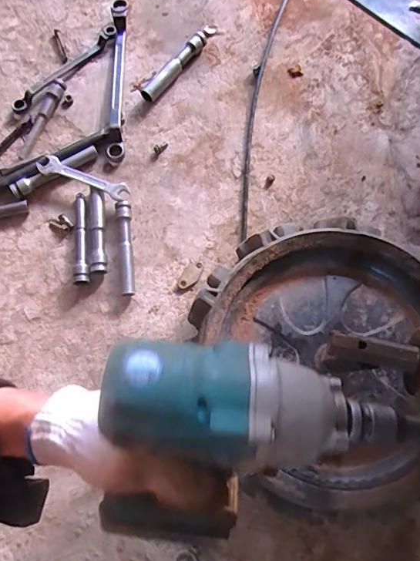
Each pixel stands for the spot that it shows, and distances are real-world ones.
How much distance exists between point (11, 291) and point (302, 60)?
551mm

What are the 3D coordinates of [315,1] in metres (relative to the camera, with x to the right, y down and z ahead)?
(0.165, -0.440, 0.697)

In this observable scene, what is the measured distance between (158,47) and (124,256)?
0.35 m

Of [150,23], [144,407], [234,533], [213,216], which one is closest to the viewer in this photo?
[144,407]

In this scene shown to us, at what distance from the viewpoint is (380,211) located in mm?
617

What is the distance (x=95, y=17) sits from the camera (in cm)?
68.0

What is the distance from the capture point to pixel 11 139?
0.62m

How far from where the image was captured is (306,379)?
0.24m

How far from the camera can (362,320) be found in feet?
1.75

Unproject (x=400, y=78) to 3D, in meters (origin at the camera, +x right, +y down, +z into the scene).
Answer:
(0.286, -0.304, 0.675)

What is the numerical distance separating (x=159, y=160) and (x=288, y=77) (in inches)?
9.31

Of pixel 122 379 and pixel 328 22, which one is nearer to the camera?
pixel 122 379

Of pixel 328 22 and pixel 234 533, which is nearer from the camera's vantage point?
pixel 234 533

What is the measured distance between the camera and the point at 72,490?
0.51 metres

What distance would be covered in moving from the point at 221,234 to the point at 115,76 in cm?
29.2

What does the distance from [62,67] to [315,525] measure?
726 mm

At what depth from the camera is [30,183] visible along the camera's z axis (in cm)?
59.4

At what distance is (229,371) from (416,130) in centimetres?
58.0

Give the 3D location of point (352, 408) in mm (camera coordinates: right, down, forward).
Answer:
(78, 71, 242)

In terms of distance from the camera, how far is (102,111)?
2.070ft

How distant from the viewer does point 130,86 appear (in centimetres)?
64.8

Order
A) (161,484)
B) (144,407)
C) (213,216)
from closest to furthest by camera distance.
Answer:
1. (144,407)
2. (161,484)
3. (213,216)

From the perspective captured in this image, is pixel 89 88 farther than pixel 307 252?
Yes
